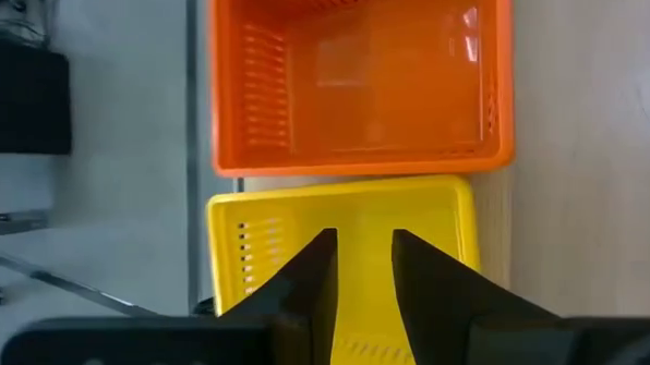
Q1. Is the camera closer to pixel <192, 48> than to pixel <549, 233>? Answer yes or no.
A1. no

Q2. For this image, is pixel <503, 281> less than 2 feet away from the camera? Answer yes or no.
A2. yes

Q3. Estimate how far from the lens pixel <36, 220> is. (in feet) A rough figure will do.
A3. The camera is separated from pixel <36, 220> by 8 feet.

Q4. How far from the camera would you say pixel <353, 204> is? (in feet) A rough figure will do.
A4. In this image, the depth of pixel <353, 204> is roughly 1 foot.

